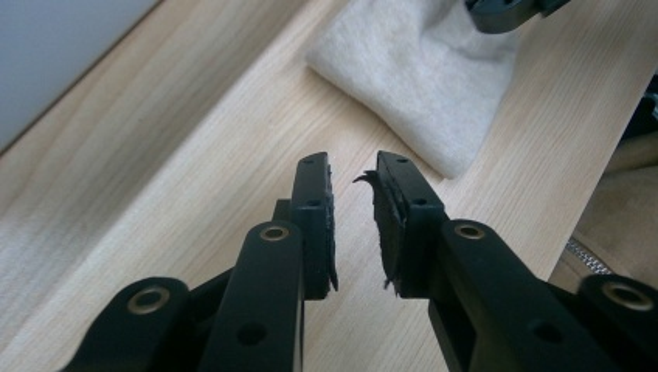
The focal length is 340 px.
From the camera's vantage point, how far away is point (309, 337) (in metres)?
0.14

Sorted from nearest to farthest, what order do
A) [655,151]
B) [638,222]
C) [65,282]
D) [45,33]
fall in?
[45,33] < [65,282] < [638,222] < [655,151]

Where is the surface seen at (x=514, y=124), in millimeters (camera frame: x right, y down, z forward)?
(96, -32, 174)

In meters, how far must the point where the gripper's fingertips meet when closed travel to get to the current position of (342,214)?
0.04

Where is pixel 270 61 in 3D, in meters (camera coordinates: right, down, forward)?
(-0.026, -0.055, 0.149)

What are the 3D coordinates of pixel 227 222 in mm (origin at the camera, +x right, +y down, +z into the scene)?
(-41, 15, 137)

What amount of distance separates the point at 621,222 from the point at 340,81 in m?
0.21

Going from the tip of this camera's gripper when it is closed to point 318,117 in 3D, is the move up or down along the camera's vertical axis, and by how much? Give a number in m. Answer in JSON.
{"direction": "up", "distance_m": 0.038}

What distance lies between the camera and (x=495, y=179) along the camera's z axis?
16.8 centimetres

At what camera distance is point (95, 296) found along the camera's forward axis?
12.4 centimetres

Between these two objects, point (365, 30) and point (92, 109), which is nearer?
point (92, 109)

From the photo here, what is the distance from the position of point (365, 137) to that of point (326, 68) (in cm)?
3.5

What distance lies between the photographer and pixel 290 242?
0.07m

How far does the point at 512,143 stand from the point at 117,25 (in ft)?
0.60

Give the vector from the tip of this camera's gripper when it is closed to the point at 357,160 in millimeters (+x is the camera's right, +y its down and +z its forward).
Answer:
(3, -19, 39)

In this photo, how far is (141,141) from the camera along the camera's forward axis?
13.3 centimetres

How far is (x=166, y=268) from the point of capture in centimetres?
13.0

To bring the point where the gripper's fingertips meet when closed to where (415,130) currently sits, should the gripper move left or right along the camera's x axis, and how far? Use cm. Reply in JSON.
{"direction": "right", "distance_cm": 3.1}

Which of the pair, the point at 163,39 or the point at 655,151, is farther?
the point at 655,151

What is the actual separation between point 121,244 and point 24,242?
32 mm

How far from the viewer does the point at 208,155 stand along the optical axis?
0.14 metres

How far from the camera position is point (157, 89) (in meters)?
0.14

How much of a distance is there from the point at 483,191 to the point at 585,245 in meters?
0.10

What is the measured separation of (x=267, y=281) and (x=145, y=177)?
0.10 meters

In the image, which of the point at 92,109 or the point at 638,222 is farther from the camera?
the point at 638,222

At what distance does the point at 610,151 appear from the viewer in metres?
0.19

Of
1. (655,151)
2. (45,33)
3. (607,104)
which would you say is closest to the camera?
(45,33)
